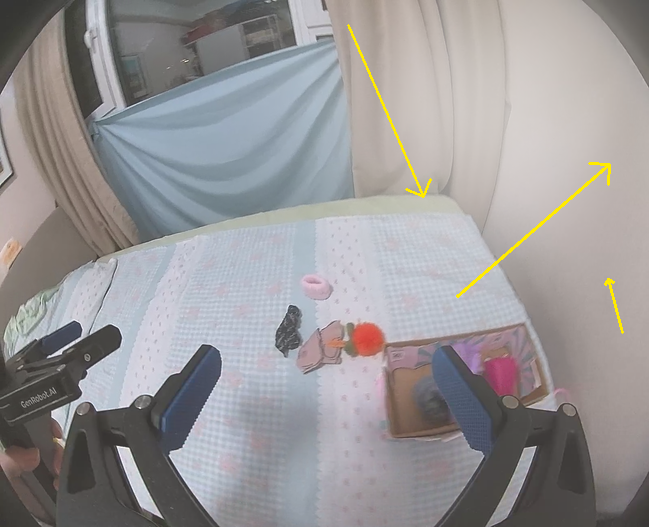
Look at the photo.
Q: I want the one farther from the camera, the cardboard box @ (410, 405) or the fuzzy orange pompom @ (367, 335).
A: fuzzy orange pompom
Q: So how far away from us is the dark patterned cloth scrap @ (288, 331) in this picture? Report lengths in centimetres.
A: 56.7
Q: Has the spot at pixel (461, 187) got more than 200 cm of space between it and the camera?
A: No.
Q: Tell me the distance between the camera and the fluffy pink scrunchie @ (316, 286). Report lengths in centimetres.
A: 61.2
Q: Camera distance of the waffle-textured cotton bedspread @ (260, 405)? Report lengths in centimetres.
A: 47.0
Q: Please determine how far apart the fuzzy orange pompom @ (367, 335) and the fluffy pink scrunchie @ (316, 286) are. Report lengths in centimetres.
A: 18.3
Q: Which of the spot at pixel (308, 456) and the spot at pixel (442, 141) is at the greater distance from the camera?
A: spot at pixel (442, 141)
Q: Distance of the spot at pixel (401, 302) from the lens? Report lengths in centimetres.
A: 59.4
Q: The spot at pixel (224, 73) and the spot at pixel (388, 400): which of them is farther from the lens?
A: spot at pixel (224, 73)
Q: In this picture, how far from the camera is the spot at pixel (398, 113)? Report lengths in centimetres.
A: 67.9
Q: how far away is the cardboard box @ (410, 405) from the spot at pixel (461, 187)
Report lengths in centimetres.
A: 81.8
